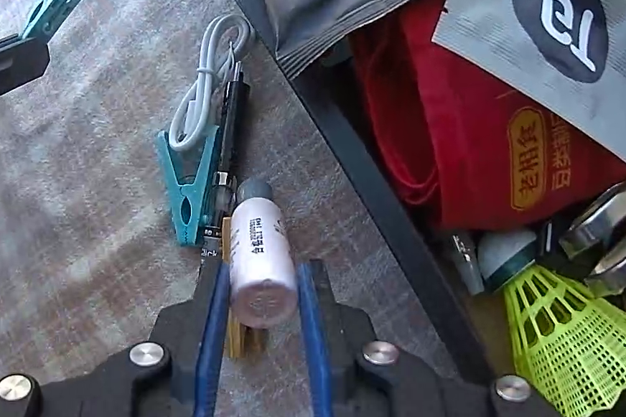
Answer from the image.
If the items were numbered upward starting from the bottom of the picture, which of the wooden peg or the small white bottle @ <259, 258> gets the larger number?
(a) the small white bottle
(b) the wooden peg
(a)
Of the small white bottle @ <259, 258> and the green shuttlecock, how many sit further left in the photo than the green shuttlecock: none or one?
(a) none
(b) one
(b)
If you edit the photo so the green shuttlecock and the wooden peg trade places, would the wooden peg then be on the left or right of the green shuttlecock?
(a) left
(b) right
(b)
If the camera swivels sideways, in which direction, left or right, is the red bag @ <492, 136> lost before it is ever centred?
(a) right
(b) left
(b)
